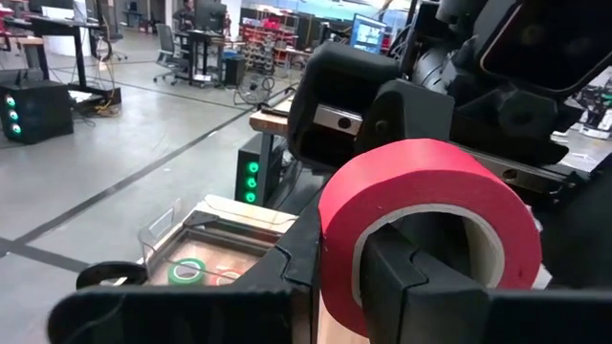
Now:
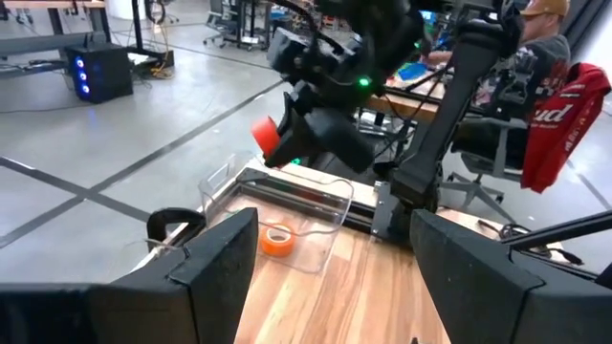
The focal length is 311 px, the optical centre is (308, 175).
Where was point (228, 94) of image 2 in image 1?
[179, 131]
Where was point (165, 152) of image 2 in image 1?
[110, 194]
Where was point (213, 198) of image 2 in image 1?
[155, 248]
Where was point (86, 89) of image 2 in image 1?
[17, 129]
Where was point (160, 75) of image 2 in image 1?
[105, 112]
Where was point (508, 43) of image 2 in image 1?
moved
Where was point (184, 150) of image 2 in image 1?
[130, 191]
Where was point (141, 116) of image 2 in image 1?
[81, 156]
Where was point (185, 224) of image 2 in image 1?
[124, 278]
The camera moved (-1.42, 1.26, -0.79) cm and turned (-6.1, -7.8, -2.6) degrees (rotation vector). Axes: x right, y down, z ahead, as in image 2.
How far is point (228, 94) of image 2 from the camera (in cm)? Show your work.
In image 1: (179, 131)
Lens distortion: small
Without the rotation = (179, 131) rotated by (6.1, 7.8, 2.6) degrees = (227, 95)
Disparity in x = 227 - 228 = -1 px, too small to triangulate
Estimated depth ≈ 387.1 cm
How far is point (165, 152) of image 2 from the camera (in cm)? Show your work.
In image 1: (110, 194)
Lens distortion: small
Without the rotation = (110, 194) rotated by (6.1, 7.8, 2.6) degrees = (165, 153)
Disparity in y = 153 - 152 = 1 px, too small to triangulate
Estimated depth ≈ 250.2 cm
